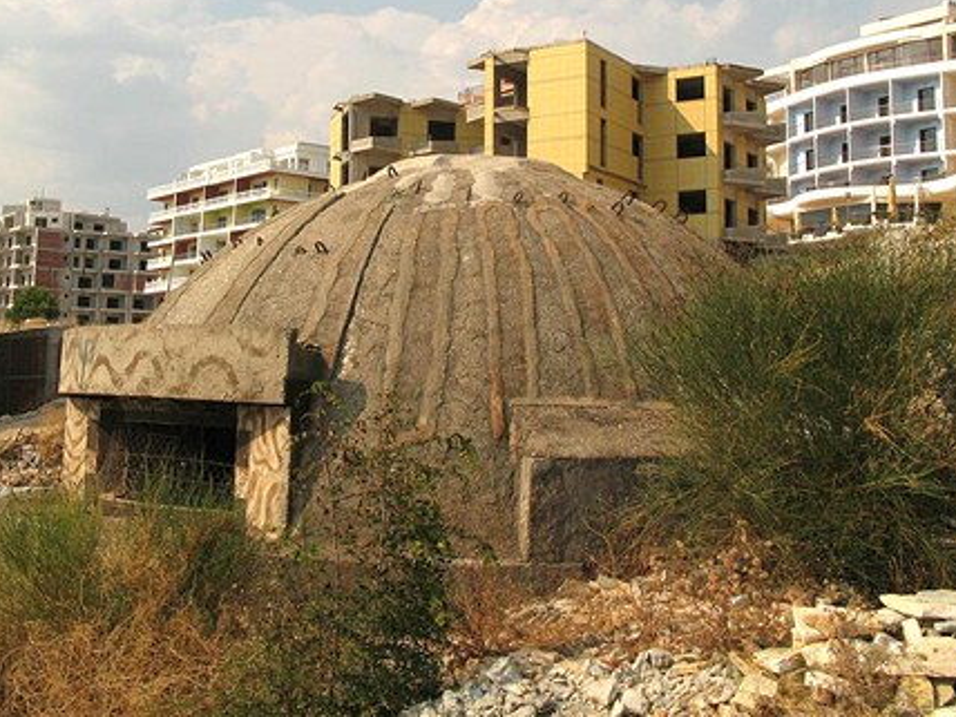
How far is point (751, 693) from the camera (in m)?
6.088
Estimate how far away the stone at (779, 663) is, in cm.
635.0
